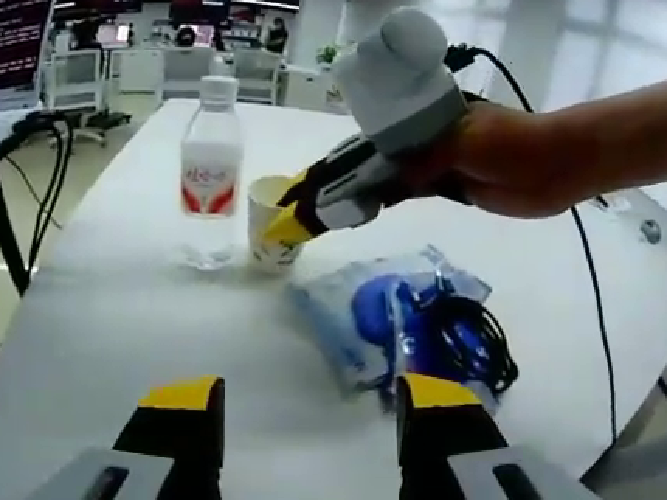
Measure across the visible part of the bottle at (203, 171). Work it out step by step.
Real size ~ 4.9 cm
Opposite edges: (182, 171), (240, 173)
Size in pixels = sqrt((240 - 182)**2 + (173 - 171)**2) = 58 px
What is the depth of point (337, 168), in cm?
25.9
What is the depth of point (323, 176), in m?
0.266
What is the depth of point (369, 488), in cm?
16.2
